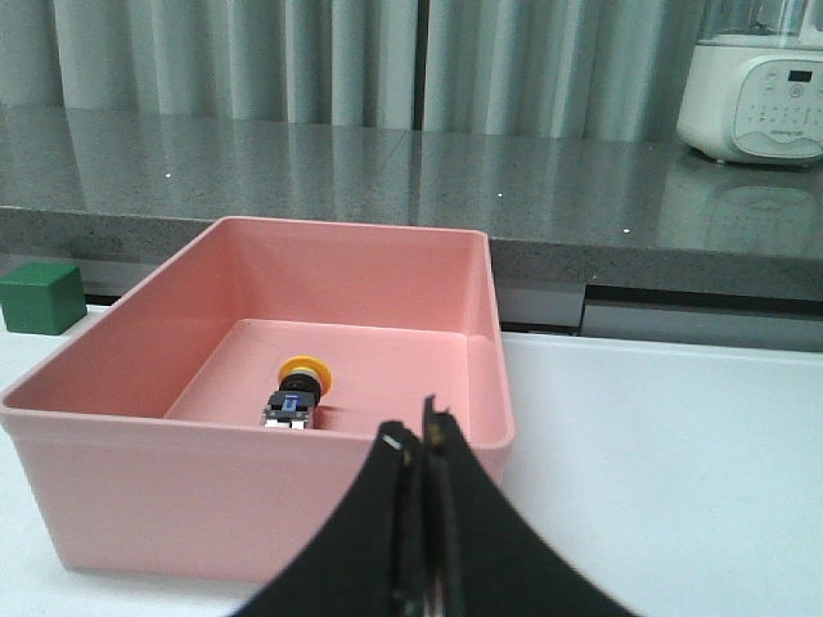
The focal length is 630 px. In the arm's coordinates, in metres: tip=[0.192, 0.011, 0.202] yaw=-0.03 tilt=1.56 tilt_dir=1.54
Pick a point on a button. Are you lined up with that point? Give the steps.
Button: pixel (297, 392)
Going straight down, the gripper lands: below the image
Offset right in the image ≈ -0.075 m
Offset up in the image ≈ 0.268 m
Image right, in the arm's axes = (cos(yaw), sin(yaw)) = (cos(-0.03), sin(-0.03)) = (1.000, -0.030)
Image up, in the arm's axes = (-sin(yaw), cos(yaw)) = (0.030, 1.000)
Move = offset right * image right + offset up * image up = -0.075 * (1.000, -0.030) + 0.268 * (0.030, 1.000) = (-0.067, 0.270) m
New position = tip + move = (0.192, 0.011) + (-0.067, 0.270) = (0.125, 0.281) m
Distance to move = sqrt((-0.067)^2 + 0.270^2) = 0.278 m
Lined up (within 0.02 m)? 0.278 >= 0.02, so no
